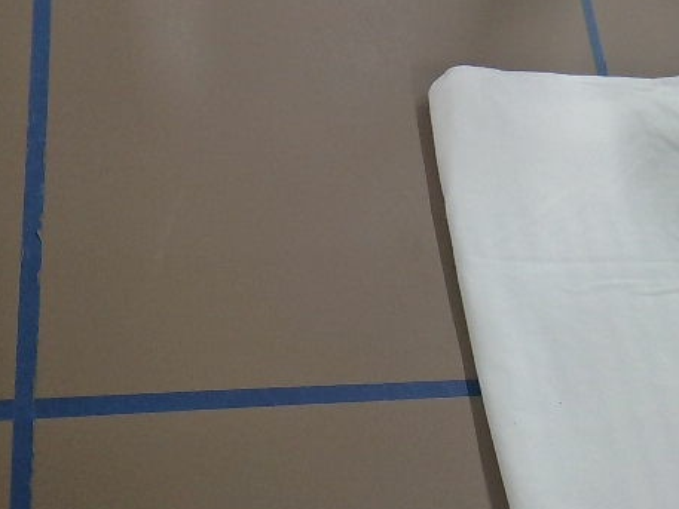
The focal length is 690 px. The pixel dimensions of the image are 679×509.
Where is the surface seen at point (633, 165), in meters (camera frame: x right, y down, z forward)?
(0.213, -0.064, 0.507)

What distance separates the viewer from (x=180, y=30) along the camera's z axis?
16.95 inches

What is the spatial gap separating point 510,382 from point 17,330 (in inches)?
10.92

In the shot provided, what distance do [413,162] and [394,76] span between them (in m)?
0.064

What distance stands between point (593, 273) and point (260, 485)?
0.260 meters

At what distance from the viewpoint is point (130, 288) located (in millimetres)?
369

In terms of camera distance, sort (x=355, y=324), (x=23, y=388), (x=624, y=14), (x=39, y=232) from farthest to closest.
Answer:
(x=624, y=14), (x=355, y=324), (x=39, y=232), (x=23, y=388)

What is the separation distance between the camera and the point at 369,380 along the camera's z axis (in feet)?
1.293

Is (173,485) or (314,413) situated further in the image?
(314,413)

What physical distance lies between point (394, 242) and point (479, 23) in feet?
0.637

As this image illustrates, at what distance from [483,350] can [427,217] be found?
0.300 feet

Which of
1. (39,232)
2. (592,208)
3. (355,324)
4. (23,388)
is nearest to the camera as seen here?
(23,388)

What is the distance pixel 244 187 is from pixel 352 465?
0.560ft

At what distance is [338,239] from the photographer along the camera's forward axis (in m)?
0.418

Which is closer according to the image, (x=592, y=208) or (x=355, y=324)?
(x=355, y=324)

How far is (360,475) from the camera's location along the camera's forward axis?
1.228 feet

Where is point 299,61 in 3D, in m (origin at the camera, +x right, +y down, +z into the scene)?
(-0.026, -0.125, 0.451)

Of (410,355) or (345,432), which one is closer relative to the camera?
(345,432)

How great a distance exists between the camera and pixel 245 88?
1.415 ft

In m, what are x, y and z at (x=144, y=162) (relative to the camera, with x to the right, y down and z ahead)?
(-0.111, -0.053, 0.395)

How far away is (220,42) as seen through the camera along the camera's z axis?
437 mm

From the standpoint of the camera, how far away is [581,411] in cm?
42.4

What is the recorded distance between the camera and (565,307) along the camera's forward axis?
448mm
